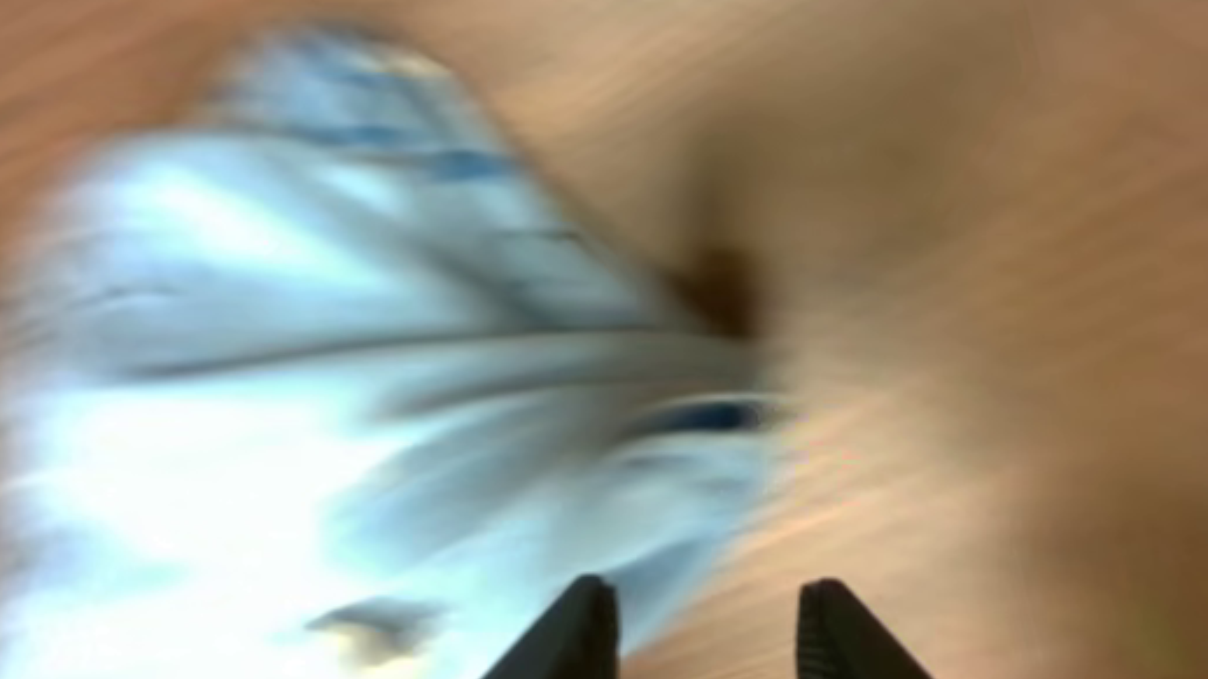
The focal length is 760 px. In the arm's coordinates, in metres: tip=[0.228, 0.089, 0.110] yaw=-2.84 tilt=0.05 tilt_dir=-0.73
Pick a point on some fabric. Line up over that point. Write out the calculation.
Fabric: at (371, 411)
Going straight down, the gripper lands at: (718, 300)
Gap right in the image ≈ -0.075 m
Gap up in the image ≈ -0.009 m
Image right, in the arm's axes = (cos(yaw), sin(yaw)) = (cos(-2.84), sin(-2.84)) = (-0.955, -0.297)
Image up, in the arm's axes = (-sin(yaw), cos(yaw)) = (0.297, -0.955)
Move = gap right × image right + gap up × image up = -0.075 × (-0.955, -0.297) + (-0.009) × (0.297, -0.955) = (0.069, 0.031) m
Target = tip + move = (0.228, 0.089) + (0.069, 0.031) = (0.297, 0.120) m
Length of the move = √(0.069² + 0.031²) = 0.076 m
Lined up to begin with (within 0.02 m)? 0.076 ≥ 0.02, so no
